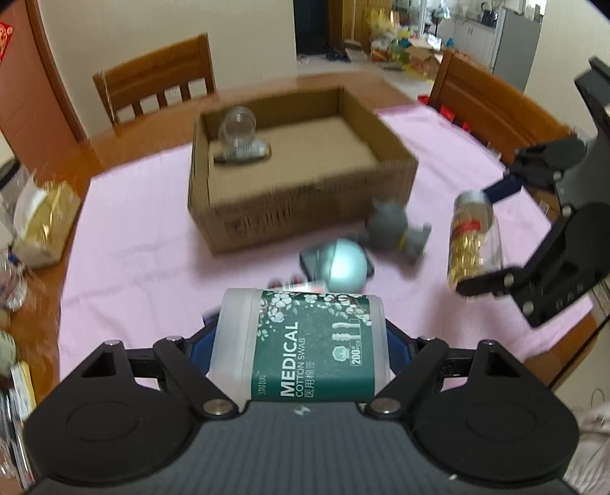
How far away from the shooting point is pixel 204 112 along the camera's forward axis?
15.65 inches

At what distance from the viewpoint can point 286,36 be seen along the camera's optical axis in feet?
5.433

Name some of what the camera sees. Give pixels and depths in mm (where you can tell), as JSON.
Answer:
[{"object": "bottle", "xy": [475, 236], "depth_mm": 188}, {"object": "open cardboard box", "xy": [297, 198], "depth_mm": 282}, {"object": "clear round case", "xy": [236, 126]}, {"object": "teal case", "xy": [345, 267], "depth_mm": 269}, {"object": "white cotton swab box", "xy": [301, 343], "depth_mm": 117}]

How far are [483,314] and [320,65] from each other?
334.0 cm

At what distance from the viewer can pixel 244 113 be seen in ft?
1.333

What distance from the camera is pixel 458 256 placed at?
0.190m

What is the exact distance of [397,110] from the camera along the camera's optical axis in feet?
1.646

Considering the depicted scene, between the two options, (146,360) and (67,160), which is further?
(67,160)

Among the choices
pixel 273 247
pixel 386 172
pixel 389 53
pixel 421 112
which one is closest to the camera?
pixel 386 172

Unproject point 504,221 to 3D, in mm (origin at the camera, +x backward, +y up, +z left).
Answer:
(-331, 49, -292)

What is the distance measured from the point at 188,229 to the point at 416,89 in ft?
9.434

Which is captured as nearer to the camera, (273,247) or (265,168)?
(273,247)

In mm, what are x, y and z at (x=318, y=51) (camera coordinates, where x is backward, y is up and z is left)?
(-3085, 2734, -232)

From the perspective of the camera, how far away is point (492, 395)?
2.13 inches

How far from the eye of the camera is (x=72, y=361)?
240 mm

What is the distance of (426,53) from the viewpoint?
7.521ft

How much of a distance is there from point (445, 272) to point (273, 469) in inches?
12.10

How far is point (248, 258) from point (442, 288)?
0.220 meters
